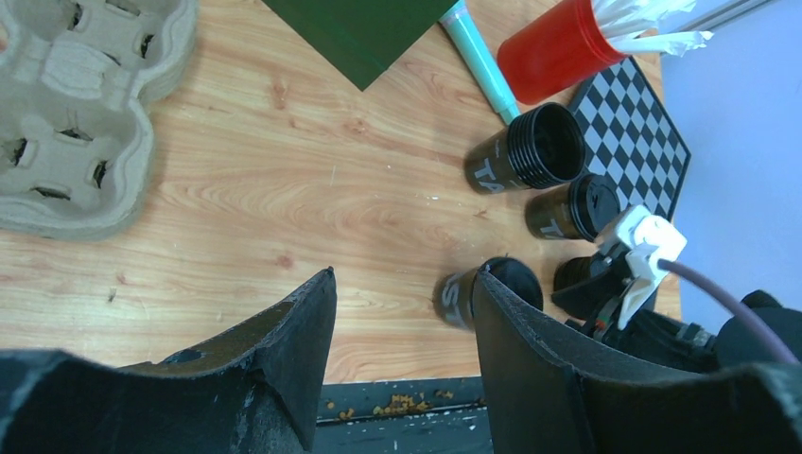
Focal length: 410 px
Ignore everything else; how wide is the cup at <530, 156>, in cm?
The cup at <530, 156>: about 7.5 cm.
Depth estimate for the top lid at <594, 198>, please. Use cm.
Somewhere near 50.3 cm.
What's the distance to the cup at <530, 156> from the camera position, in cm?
The depth is 42.3 cm.
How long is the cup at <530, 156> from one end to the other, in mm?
Maybe 142 mm.
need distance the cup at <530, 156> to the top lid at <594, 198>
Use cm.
Straight line: 13.6 cm.
